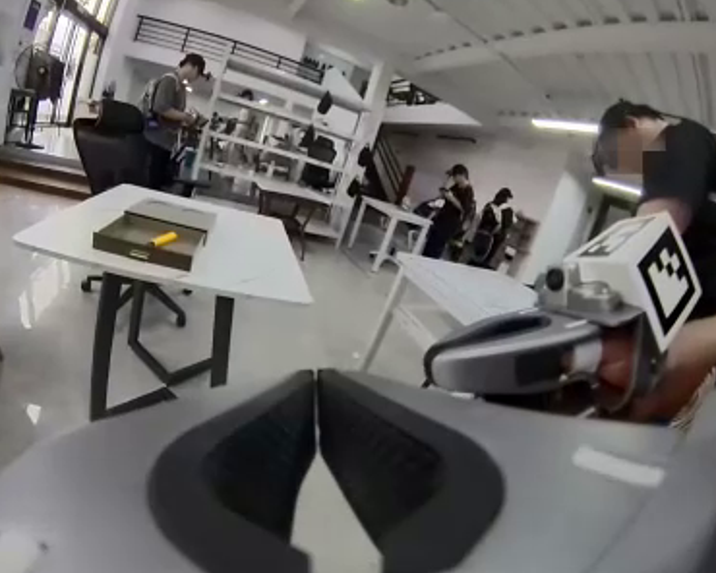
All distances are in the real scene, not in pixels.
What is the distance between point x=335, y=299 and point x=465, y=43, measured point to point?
Looks like 3.20 m.

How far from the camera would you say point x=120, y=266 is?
Somewhere near 0.47 m.

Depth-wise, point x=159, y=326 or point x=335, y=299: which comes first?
The closer one is point x=159, y=326.

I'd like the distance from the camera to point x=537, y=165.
Maybe 5.11 m.

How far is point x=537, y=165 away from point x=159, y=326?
They're about 6.43 m apart.

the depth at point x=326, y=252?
It's roughly 3.54 m from the lens.

